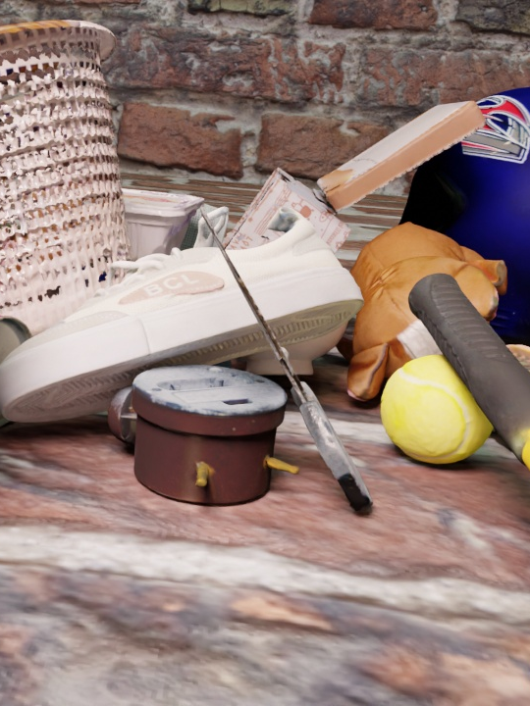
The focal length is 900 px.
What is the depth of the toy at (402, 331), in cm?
68.7
